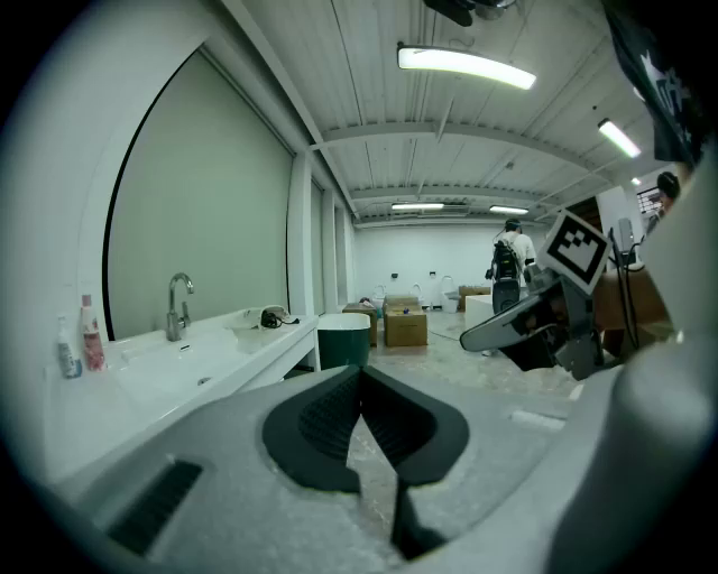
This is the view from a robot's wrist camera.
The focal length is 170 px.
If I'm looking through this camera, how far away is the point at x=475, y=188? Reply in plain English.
About 306 cm.
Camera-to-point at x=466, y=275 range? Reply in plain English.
Close to 468 cm.
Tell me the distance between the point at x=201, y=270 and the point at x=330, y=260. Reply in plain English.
Looks like 217 cm.
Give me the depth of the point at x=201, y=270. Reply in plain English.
Depth: 75 cm.
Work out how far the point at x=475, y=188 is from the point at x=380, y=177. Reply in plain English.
I'd say 216 cm.
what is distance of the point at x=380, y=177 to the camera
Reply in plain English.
Approximately 299 cm.
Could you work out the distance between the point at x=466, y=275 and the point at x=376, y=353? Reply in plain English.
About 413 cm, straight-line.
